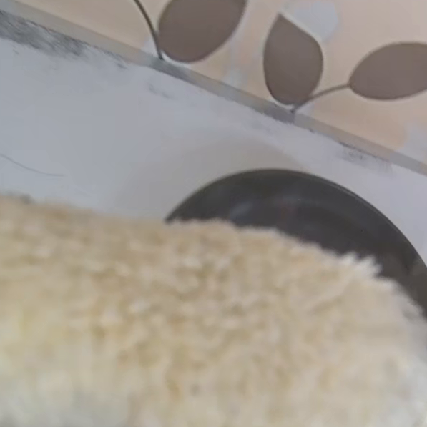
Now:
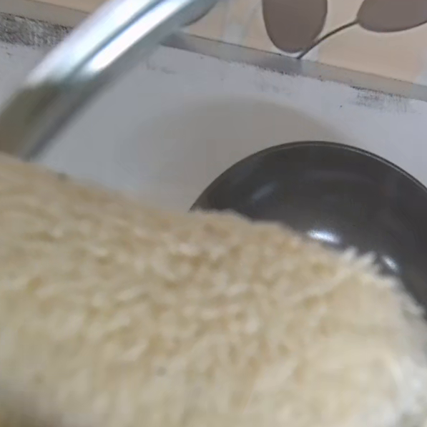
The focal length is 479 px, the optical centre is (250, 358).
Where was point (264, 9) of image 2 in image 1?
[265, 60]
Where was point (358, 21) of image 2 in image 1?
[350, 85]
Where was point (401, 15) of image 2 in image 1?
[389, 86]
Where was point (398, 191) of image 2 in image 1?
[375, 232]
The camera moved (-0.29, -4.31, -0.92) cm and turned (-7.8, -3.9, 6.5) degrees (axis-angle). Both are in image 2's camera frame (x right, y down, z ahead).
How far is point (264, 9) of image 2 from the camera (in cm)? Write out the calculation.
In image 1: (265, 60)
Lens distortion: small, but non-square pixels can throw off triangulation
Depth by eye ≈ 47.7 cm
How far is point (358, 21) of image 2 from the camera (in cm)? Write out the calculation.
In image 1: (350, 85)
Lens distortion: small, but non-square pixels can throw off triangulation
Depth by eye ≈ 49.3 cm
